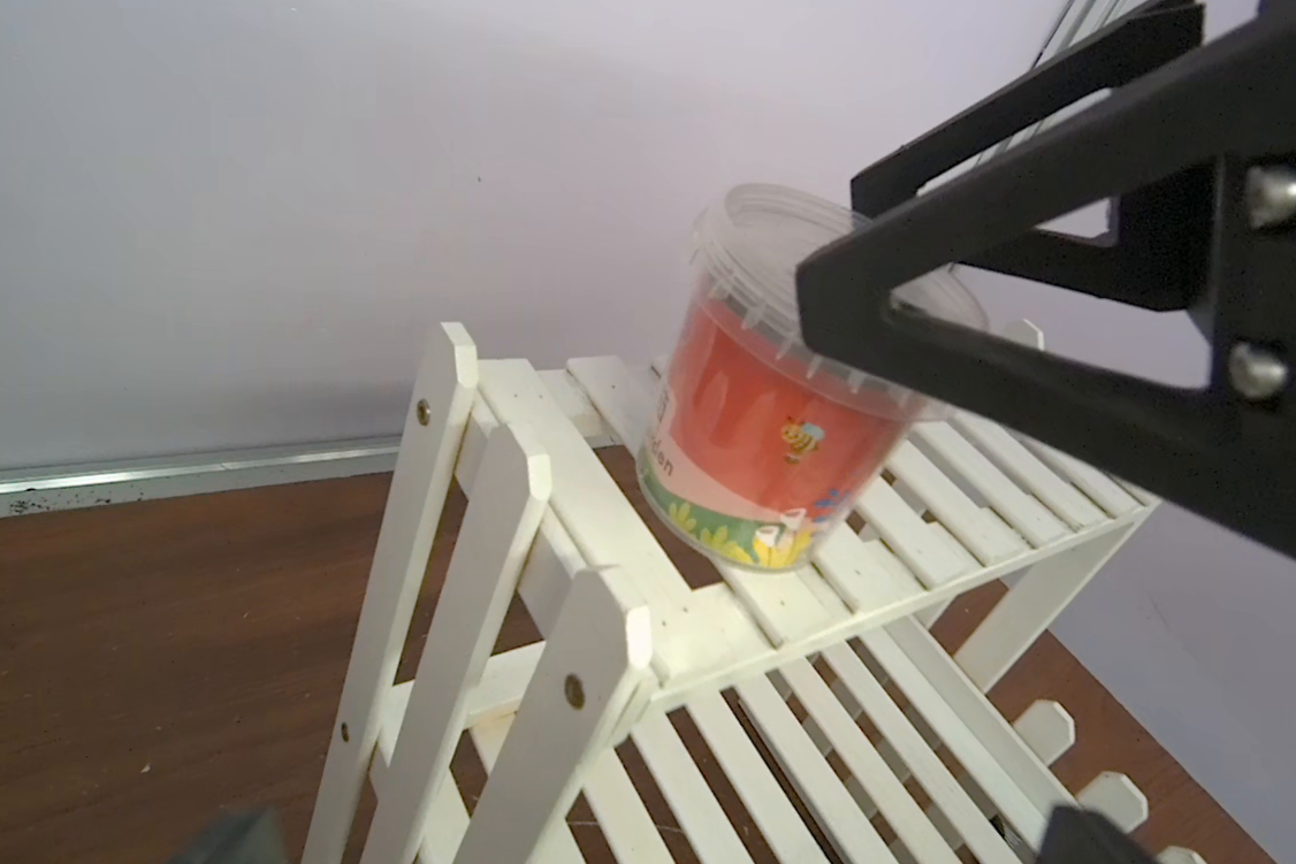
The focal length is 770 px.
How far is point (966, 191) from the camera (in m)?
0.112
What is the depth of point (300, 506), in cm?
50.4
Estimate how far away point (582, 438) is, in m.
0.192
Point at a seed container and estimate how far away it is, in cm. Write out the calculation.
Position in the image: (774, 406)
Edge pixels: (670, 355), (927, 420)
Size in the image = √((927 − 670)² + (420 − 355)²) = 265 px
Physical size ≈ 5.4 cm
Depth = focal length × physical size ÷ size in the image = 770 × 5.4 ÷ 265 = 15.7 cm
